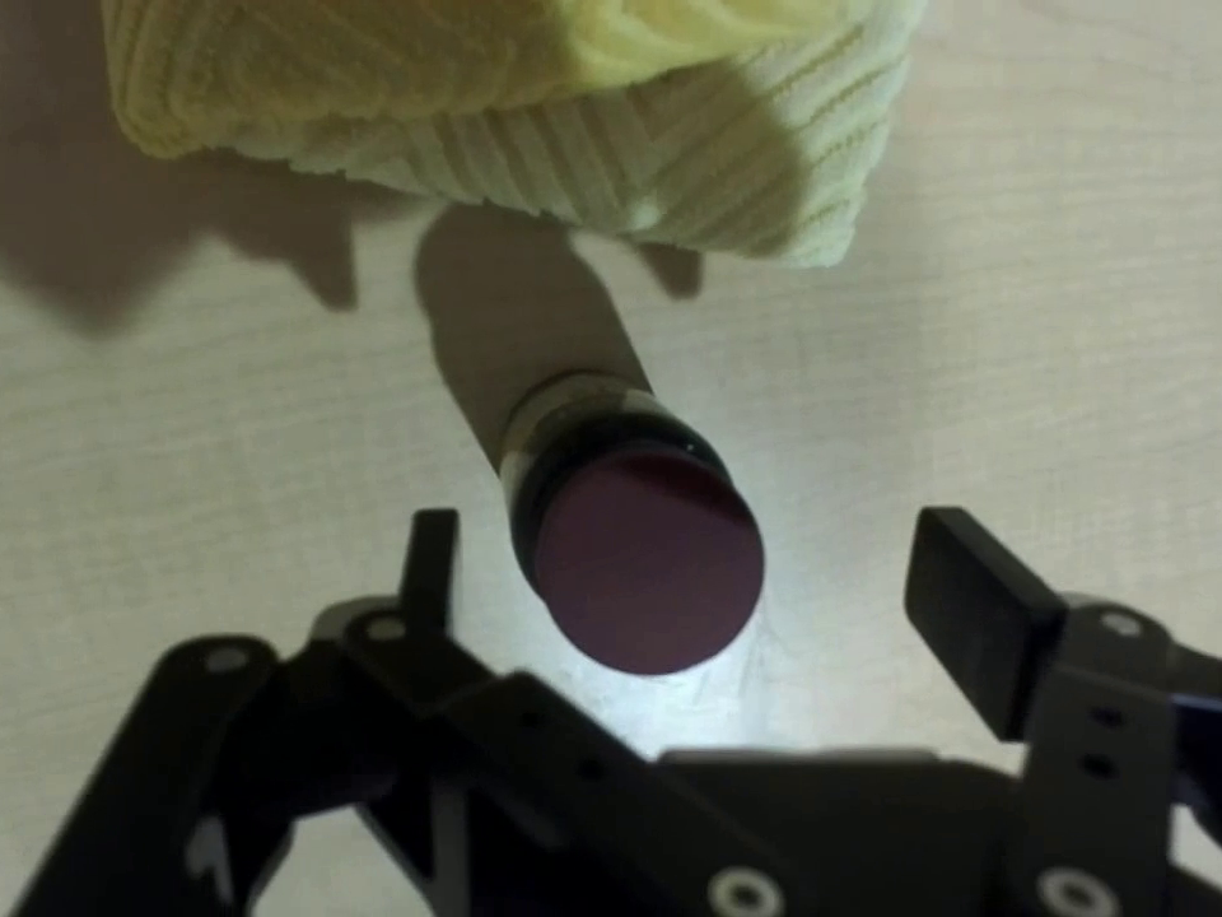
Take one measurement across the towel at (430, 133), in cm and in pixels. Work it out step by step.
Physical size ≈ 16.8 cm
Edge pixels: (126, 133), (887, 133)
Apparent size = 887 − 126 = 761 px
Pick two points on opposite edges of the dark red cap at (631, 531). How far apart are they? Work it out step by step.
Physical size ≈ 4.2 cm
Edge pixels: (590, 463), (707, 657)
Apparent size = √((707 − 590)² + (657 − 463)²) = 227 px
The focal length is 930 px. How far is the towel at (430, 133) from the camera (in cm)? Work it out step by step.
Distance from the camera = focal length × physical size ÷ apparent size = 930 × 16.8 ÷ 761 = 20.5 cm
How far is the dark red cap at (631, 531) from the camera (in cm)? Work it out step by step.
Distance from the camera = focal length × physical size ÷ apparent size = 930 × 4.2 ÷ 227 = 17.2 cm
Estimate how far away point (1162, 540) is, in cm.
27.2
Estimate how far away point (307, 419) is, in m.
0.246
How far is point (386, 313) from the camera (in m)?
0.241
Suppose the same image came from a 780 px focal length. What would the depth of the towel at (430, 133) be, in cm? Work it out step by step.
Distance from the camera = focal length × physical size ÷ apparent size = 780 × 16.8 ÷ 761 = 17.2 cm
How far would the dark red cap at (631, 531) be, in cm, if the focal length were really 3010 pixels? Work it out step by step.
Distance from the camera = focal length × physical size ÷ apparent size = 3010 × 4.2 ÷ 227 = 55.7 cm
